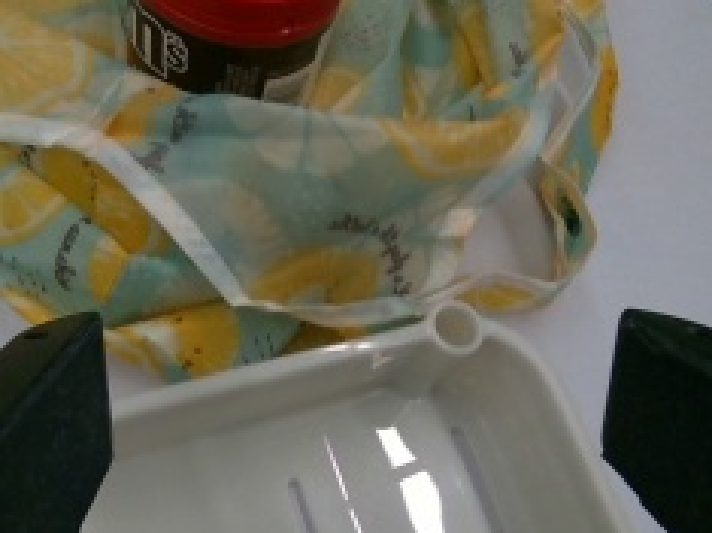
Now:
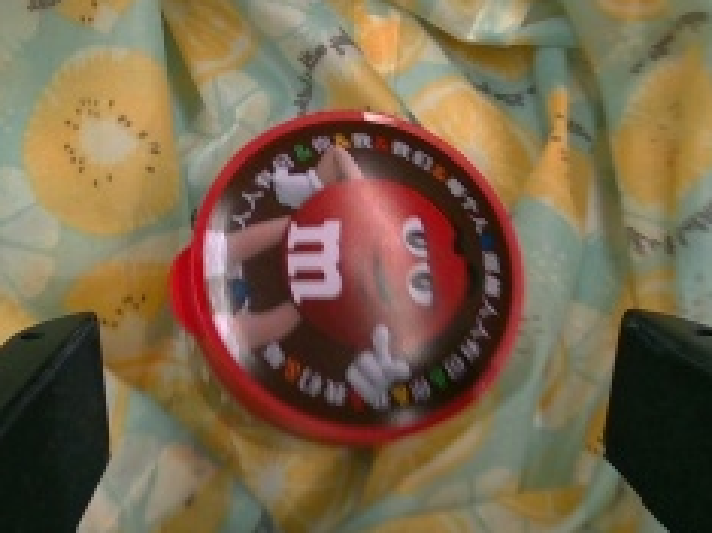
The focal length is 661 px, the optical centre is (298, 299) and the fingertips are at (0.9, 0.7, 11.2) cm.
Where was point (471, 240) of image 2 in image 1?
out of view
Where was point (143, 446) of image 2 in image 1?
[109, 74]
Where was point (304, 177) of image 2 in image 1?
out of view
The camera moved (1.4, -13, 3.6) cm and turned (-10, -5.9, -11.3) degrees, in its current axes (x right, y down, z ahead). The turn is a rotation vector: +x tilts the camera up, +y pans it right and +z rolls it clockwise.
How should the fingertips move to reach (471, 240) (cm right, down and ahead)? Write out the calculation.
In image 1: out of view, so can't triangulate
Depth by eye ≈ 13.1 cm
Right of the camera = (x − centre x) × depth ÷ focal length = (471 − 298) × 13.1 ÷ 661 = 3.4 cm
Down from the camera = (y − centre y) × depth ÷ focal length = (240 − 299) × 13.1 ÷ 661 = -1.2 cm
From the fingertips = (right, down, depth) − fingertips = (3.4, -1.2, 13.1) − (0.9, 0.7, 11.2) = (2.5, -1.9, 1.9) cm
If I closed now, would that point be between the fingertips? no
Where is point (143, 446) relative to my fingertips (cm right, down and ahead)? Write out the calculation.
In image 1: (109, 74)
Lens distortion: small
Corrected for the turn = (109, 74) rotated by (10, 5.9, 11.3) degrees = (230, -86)
Shift in y = -86 − 446 = -532 px
Pixels from centre = -86 − 299 = -385 px
Depth = (focal length × move down − pixels from centre × move ahead) ÷ shift = (661 × (-13) − (-385) × 3.6) ÷ (-532) = (-8593 − (-1386)) ÷ (-532) = -7207 ÷ (-532) = 13.5 cm
Right of the camera = (x − centre x) × depth ÷ focal length = (143 − 298) × 13.5 ÷ 661 = -3.2 cm
Down from the camera = (y − centre y) × depth ÷ focal length = (446 − 299) × 13.5 ÷ 661 = 3.0 cm
From the fingertips = (right, down, depth) − fingertips = (-3.2, 3.0, 13.5) − (0.9, 0.7, 11.2) = (-4.1, 2.3, 2.3) cm
If I closed now, would that point be between the fingertips? no
